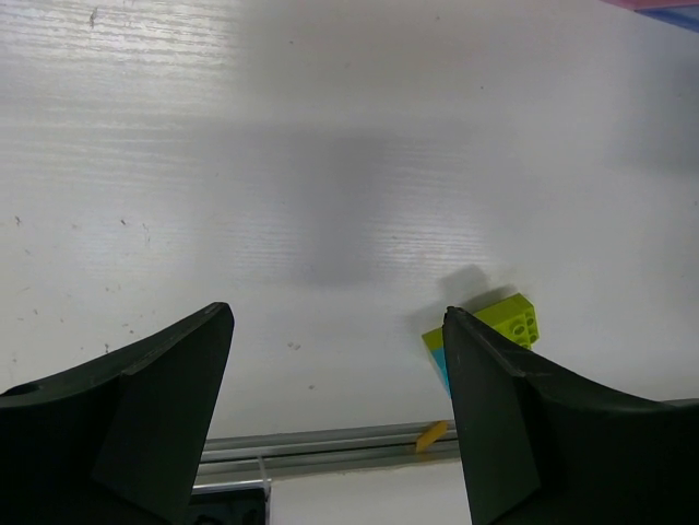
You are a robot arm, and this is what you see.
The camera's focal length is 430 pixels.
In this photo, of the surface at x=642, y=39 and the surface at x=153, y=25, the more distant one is the surface at x=642, y=39.
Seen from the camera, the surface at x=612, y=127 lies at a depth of 26.8 cm.
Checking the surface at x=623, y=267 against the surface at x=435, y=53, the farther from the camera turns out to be the surface at x=623, y=267.
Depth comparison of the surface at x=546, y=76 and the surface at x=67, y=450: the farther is the surface at x=546, y=76.
